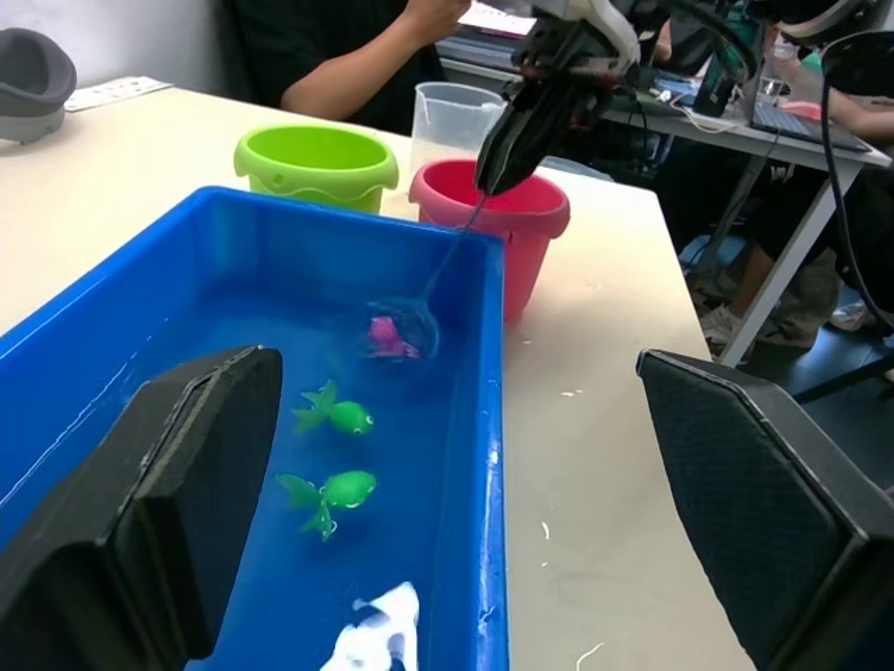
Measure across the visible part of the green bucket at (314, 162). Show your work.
Actual span: about 11.3 cm
Opposite edges: (236, 148), (397, 177)
Span in pixels = sqrt((397 - 236)^2 + (177 - 148)^2) = 164 px
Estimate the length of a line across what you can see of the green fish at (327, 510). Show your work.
Actual span: about 2.3 cm
Opposite edges: (326, 482), (328, 536)
Span in pixels = sqrt((328 - 326)^2 + (536 - 482)^2) = 54 px
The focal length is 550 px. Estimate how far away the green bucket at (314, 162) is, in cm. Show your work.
Depth = focal length * actual span / span in pixels = 550 * 11.3 / 164 = 37.9 cm
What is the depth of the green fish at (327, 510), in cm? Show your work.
Depth = focal length * actual span / span in pixels = 550 * 2.3 / 54 = 23.4 cm
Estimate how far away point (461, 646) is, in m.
0.152
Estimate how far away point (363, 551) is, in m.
0.227
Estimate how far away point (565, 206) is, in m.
0.358
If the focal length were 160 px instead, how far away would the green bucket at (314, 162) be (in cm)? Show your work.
Depth = focal length * actual span / span in pixels = 160 * 11.3 / 164 = 11.0 cm
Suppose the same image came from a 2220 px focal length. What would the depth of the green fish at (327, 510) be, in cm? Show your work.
Depth = focal length * actual span / span in pixels = 2220 * 2.3 / 54 = 94.6 cm
